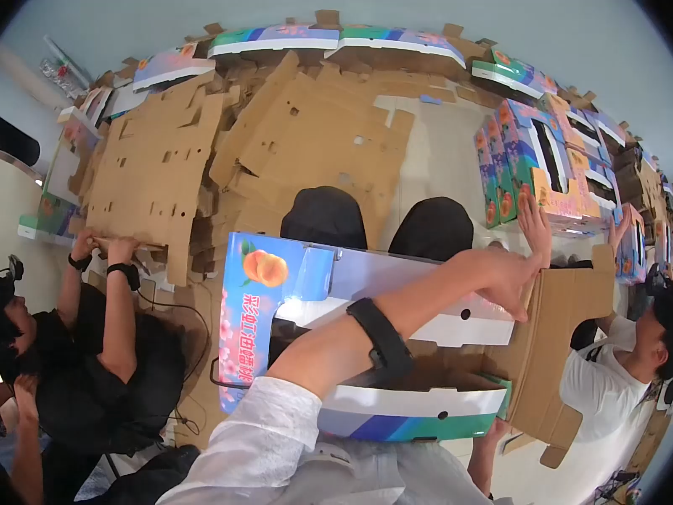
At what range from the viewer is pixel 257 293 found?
0.280 m

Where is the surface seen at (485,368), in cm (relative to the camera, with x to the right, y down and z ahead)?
(24.5, 18.9, 34.2)

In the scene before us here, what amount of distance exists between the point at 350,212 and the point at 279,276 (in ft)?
0.547

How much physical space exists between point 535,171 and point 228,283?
77.6 cm

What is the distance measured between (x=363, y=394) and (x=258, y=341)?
0.139 m

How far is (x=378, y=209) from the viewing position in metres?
0.786

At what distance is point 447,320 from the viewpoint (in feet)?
0.946

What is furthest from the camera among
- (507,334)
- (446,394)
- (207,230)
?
(207,230)

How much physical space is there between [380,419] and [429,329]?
0.429 ft

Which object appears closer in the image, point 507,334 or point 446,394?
point 446,394

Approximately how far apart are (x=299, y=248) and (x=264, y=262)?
0.139 feet

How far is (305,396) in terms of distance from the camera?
19.8 centimetres

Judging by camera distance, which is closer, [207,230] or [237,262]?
[237,262]

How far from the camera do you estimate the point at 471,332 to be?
29.0cm

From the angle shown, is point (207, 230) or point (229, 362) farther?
point (207, 230)

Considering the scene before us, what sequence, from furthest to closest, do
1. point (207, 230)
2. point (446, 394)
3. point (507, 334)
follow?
point (207, 230)
point (507, 334)
point (446, 394)

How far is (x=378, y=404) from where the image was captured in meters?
0.272

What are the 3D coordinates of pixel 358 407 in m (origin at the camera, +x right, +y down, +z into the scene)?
(0.028, 0.189, 0.274)

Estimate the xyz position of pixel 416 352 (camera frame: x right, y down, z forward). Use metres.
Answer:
(0.124, 0.155, 0.365)

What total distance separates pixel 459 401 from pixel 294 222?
0.362m

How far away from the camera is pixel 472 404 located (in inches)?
10.33

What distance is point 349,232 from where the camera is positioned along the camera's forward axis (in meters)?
0.386

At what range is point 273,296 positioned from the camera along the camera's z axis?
28.0 cm
